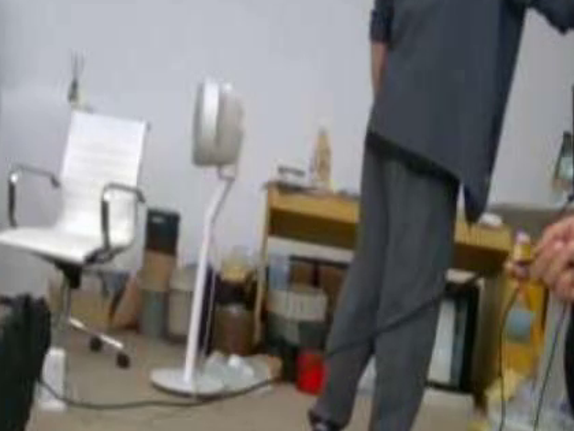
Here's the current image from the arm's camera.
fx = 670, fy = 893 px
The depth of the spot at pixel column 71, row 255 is 275 cm.
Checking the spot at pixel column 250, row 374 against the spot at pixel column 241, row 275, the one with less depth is the spot at pixel column 250, row 374.
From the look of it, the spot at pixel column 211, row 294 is 339 cm from the camera.
